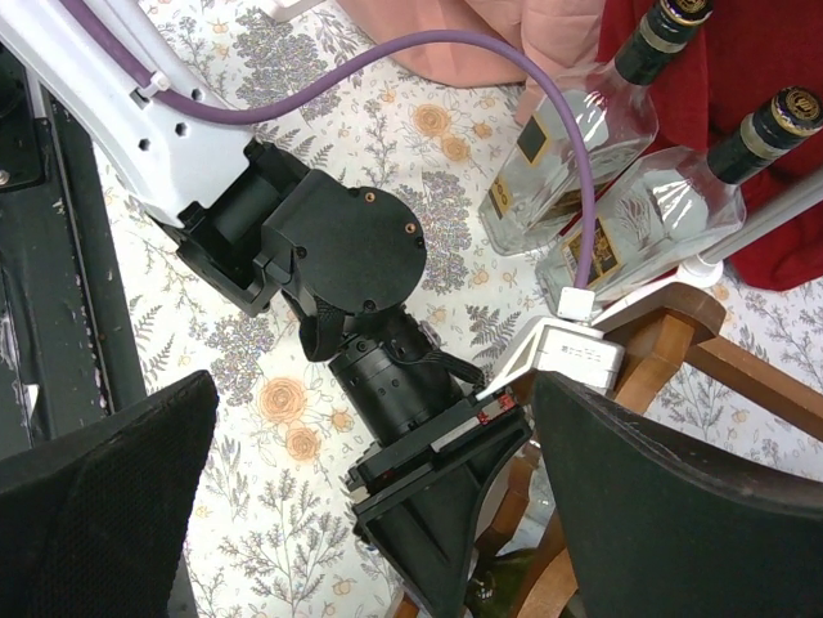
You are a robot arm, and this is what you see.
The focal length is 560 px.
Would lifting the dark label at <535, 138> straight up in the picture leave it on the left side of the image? no
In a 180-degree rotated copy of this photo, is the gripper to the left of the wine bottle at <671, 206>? no
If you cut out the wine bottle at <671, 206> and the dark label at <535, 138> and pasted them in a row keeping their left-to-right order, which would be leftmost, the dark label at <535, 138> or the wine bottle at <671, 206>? the dark label
